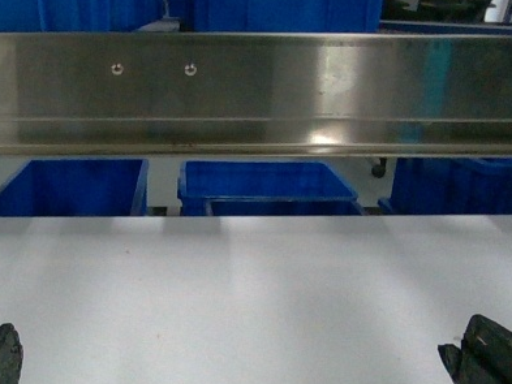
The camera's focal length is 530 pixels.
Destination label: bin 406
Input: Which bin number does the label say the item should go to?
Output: The label says it should go to bin 406.
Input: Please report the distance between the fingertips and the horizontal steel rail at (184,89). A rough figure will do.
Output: Approximately 0.35 m.
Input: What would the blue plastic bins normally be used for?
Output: Holding and carrying items
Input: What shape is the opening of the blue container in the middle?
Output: Roughly rectangular
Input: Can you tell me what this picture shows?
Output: A smooth pale surface lies in front of a wide shiny metal bar, with blue plastic containers behind it and dark gripper tips at the bottom corners.
